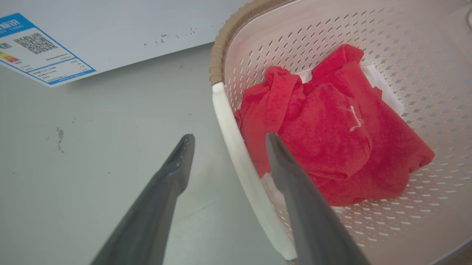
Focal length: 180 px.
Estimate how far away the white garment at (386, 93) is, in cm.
28.8
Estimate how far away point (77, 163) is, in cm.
28.7
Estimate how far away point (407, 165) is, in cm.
20.4
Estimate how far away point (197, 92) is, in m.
0.308
